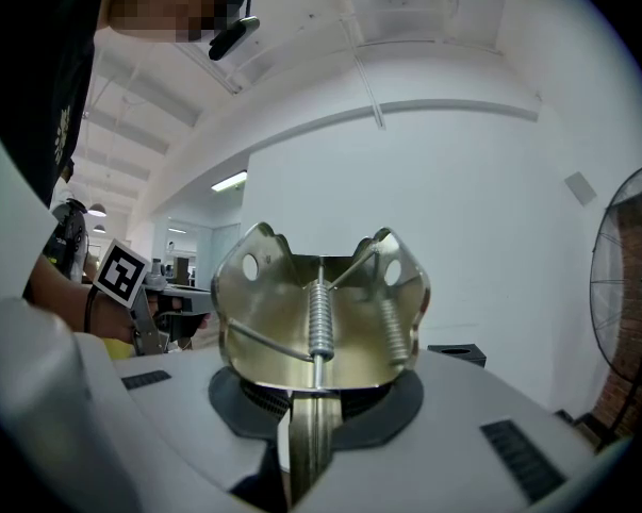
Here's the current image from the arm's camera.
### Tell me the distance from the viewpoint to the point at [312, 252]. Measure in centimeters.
87.0 cm.

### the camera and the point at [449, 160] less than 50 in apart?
Yes.

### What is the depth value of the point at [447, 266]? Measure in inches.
24.1 in.

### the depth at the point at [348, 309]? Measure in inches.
4.0 in.

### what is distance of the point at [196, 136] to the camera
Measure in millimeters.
1728 mm.

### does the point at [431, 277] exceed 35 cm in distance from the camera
Yes.

